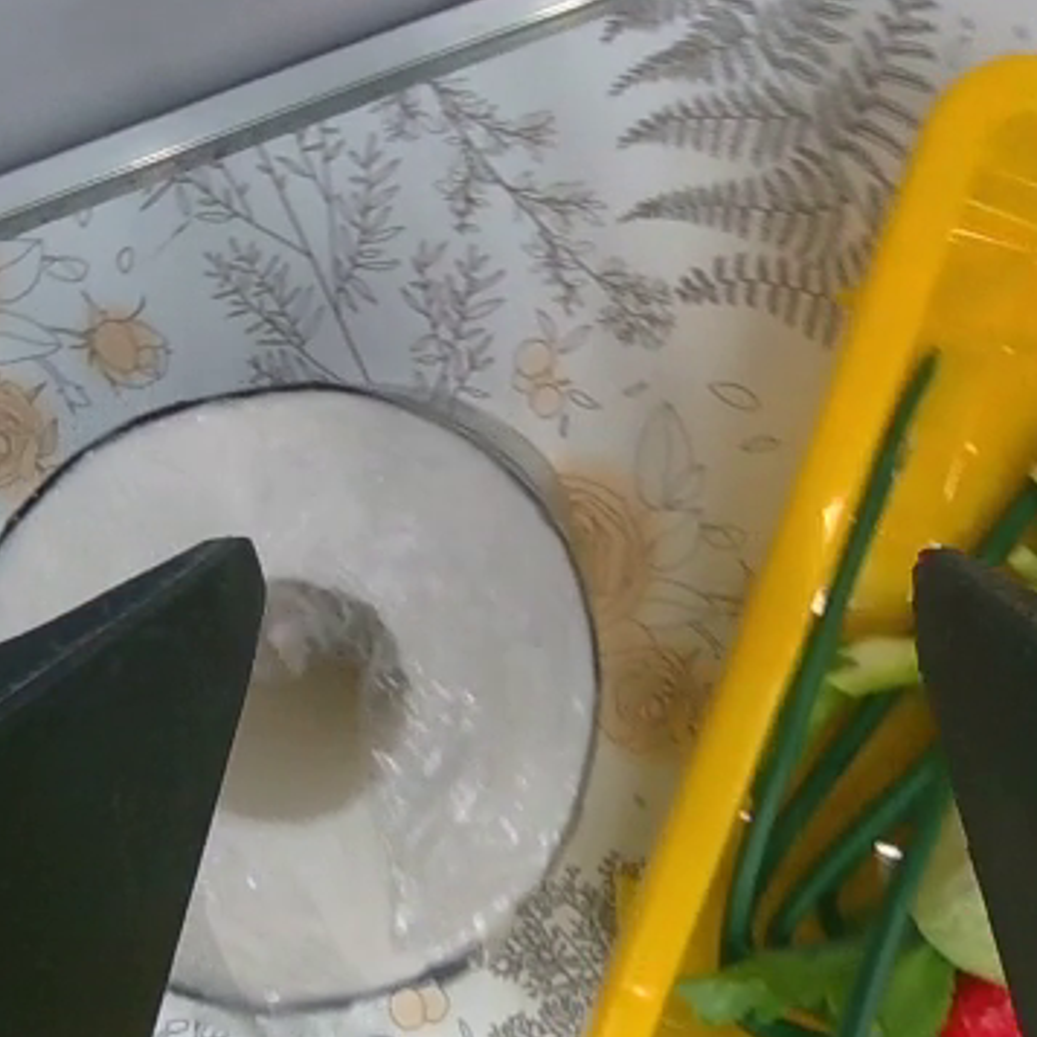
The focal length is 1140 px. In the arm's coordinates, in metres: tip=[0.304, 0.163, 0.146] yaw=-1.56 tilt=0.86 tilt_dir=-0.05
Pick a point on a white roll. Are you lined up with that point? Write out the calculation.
White roll: at (419, 718)
Where the gripper would land, going straight down: (573, 551)
Error right in the image ≈ -0.023 m
Error up in the image ≈ -0.026 m
Image right, in the arm's axes = (cos(yaw), sin(yaw)) = (cos(-1.56), sin(-1.56)) = (0.011, -1.000)
Image up, in the arm's axes = (-sin(yaw), cos(yaw)) = (1.000, 0.011)
Move = error right · image right + error up · image up = -0.023 · (0.011, -1.000) + (-0.026) · (1.000, 0.011) = (-0.026, 0.023) m
New position = tip + move = (0.304, 0.163) + (-0.026, 0.023) = (0.278, 0.186) m
Distance to move = √((-0.026)² + 0.023²) = 0.035 m
Lined up (within 0.02 m)? 0.035 ≥ 0.02, so no
